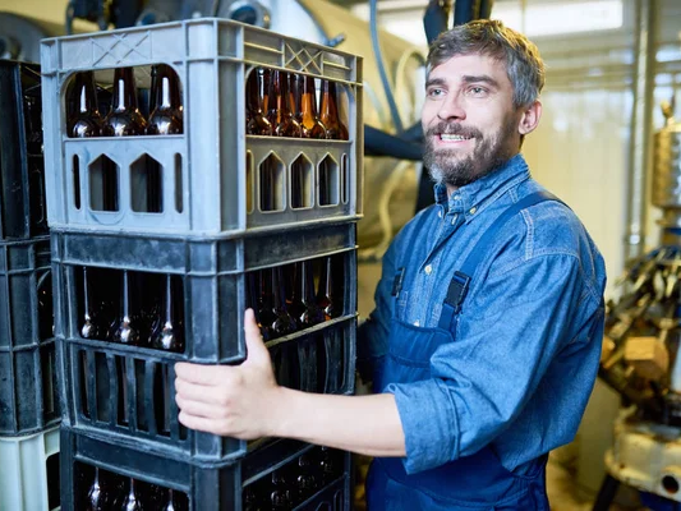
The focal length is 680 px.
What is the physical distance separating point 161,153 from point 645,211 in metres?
3.50

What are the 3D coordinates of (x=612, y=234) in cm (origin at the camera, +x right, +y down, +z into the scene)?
(161, -12, 408)

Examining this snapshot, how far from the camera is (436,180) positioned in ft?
5.46

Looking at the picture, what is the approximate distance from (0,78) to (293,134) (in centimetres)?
62

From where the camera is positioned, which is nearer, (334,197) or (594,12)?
(334,197)

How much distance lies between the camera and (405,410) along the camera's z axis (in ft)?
3.94

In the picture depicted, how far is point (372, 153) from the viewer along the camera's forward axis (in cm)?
251

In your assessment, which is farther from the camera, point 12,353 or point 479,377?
point 12,353

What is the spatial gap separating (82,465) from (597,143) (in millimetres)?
3538

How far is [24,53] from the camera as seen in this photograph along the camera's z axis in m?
2.34

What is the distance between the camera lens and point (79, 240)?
125 centimetres

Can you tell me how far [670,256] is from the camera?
291cm

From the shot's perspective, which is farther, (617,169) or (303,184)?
(617,169)

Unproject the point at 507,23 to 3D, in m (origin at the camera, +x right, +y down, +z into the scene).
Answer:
(1.06, -1.47, 4.36)

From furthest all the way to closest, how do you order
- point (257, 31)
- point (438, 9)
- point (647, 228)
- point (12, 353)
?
1. point (647, 228)
2. point (438, 9)
3. point (12, 353)
4. point (257, 31)

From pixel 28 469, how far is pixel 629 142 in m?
3.55

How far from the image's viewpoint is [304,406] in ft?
3.93

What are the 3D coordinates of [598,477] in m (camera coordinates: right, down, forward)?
(1.37, 1.18, 3.66)

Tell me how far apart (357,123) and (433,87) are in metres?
0.26

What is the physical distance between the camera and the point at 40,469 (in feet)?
5.06

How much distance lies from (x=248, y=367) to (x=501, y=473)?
0.68 metres

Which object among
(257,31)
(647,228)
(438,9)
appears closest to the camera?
(257,31)

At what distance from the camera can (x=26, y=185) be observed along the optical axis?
1487mm
